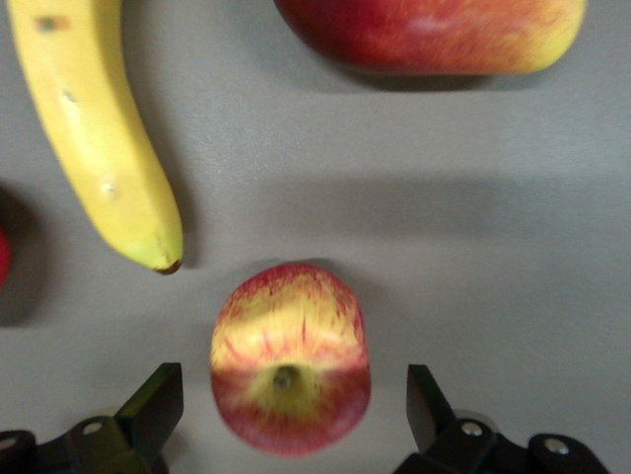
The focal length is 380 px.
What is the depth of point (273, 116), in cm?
18.5
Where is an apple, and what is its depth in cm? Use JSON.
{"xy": [290, 370], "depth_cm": 14.3}
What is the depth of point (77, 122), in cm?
15.0
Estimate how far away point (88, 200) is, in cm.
16.0
